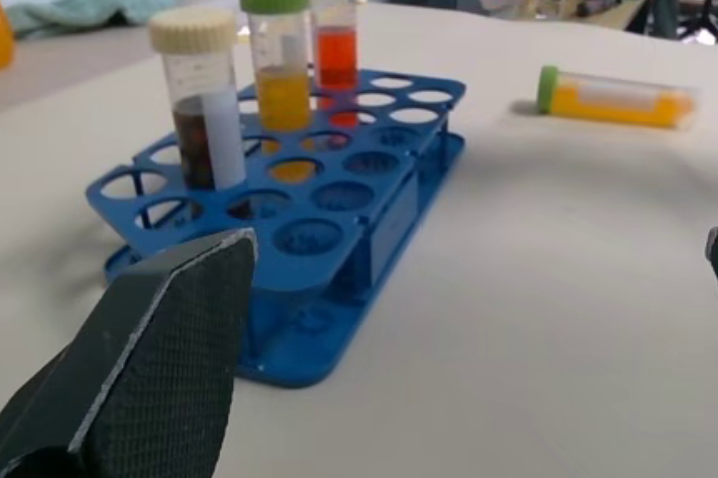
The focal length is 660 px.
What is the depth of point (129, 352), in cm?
6.4
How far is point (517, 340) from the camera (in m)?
0.268
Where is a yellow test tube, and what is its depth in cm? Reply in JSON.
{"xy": [575, 95], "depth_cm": 48.9}
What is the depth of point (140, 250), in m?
0.245
